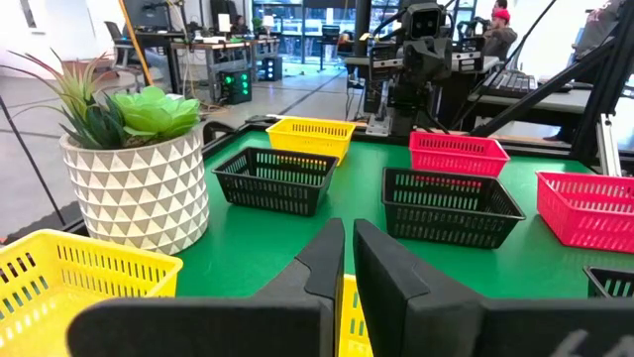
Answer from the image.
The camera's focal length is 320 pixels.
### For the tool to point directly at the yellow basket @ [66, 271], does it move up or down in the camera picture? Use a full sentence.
In image space, the end effector points at the yellow basket @ [66, 271] after moving down.

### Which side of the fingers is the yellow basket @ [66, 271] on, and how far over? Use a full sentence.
The arm's lateral step to align the jaws with the yellow basket @ [66, 271] is 24.1 cm left.

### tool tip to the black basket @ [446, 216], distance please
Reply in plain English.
Straight-line range from the fingertips to the black basket @ [446, 216]: 28.7 cm.

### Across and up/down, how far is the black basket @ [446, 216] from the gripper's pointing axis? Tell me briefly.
Shift 13.2 cm right and 10.6 cm down.

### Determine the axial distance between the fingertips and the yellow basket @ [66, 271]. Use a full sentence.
The yellow basket @ [66, 271] lies ahead of the gripper tips, along the gripper axis, by 14.6 cm.

